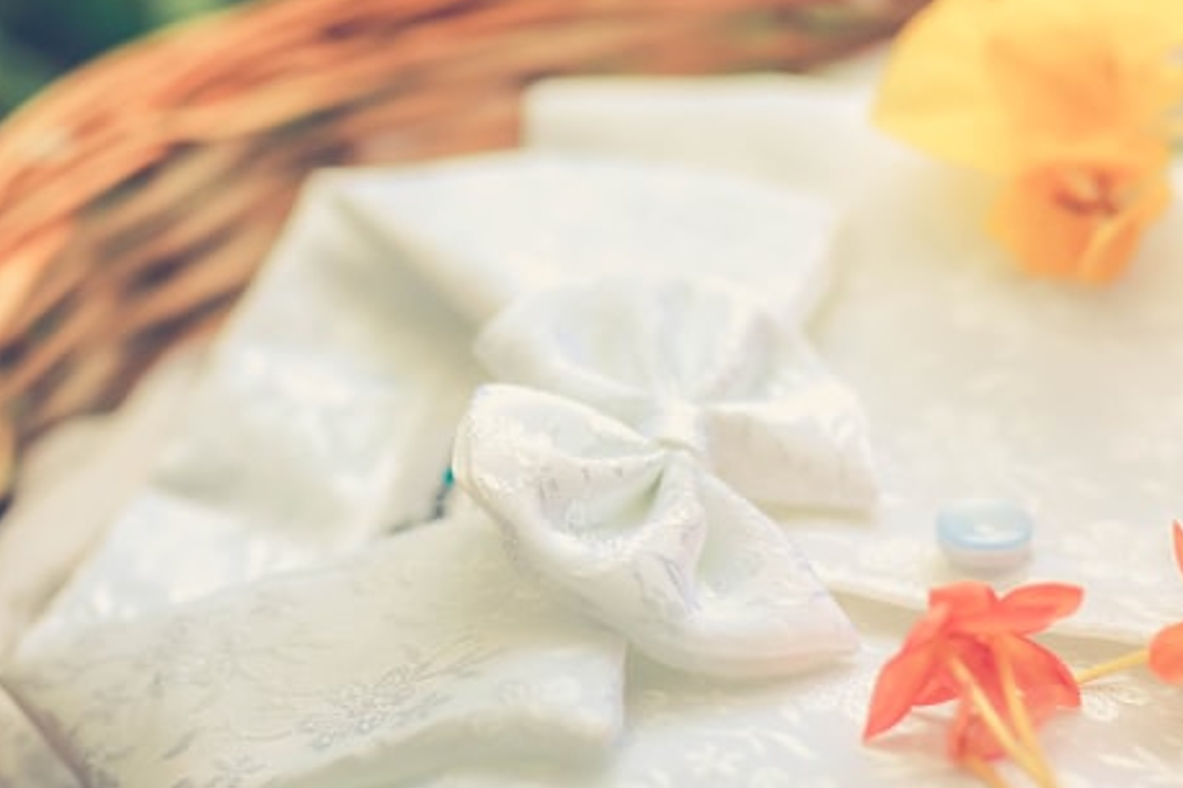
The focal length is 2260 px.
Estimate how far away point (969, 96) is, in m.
0.335
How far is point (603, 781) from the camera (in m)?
0.244
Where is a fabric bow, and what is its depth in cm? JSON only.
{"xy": [667, 468], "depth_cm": 27.0}
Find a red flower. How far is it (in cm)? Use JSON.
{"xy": [982, 657], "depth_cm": 25.0}
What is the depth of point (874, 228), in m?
0.346
